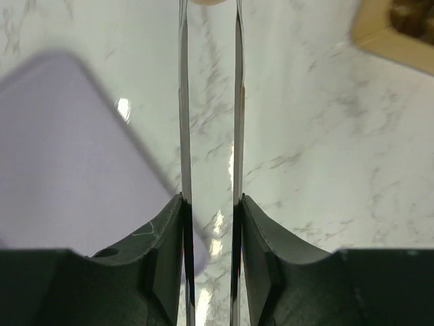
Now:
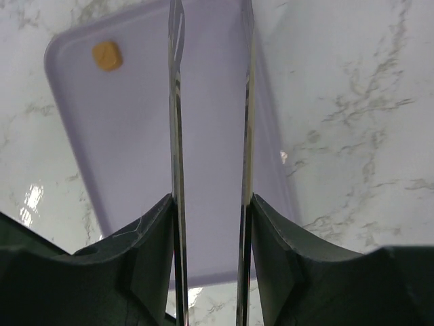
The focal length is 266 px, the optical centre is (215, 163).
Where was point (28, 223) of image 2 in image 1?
out of view
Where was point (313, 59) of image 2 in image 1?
[154, 90]
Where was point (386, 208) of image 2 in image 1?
[263, 189]
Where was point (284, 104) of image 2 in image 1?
[146, 134]
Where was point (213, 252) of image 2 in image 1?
hidden
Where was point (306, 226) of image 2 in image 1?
[206, 226]
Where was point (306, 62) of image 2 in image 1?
[149, 94]
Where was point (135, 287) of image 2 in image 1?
on the gripper
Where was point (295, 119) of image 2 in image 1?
[160, 143]
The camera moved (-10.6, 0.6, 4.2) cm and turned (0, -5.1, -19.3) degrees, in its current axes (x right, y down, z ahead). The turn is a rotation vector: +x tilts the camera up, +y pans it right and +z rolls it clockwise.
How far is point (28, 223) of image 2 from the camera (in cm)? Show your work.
Same point in image 1: out of view, so can't triangulate
Estimated depth ≈ 34.1 cm
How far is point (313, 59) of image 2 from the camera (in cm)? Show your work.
Same point in image 1: (154, 90)
Lens distortion: small
With the camera's turn undone = (154, 90) rotated by (0, 5.1, 19.3) degrees = (205, 79)
Parallax in x = 205 - 313 = -108 px
Pixels from centre = 205 - 215 = -10 px
Depth = (focal length · move right - pixels from centre · move ahead) / parallax = (266 · (-10.6) - (-10) · 4.2) / (-108) = (-2819.6 - (-42)) / (-108) = -2777.6 / (-108) = 25.7 cm
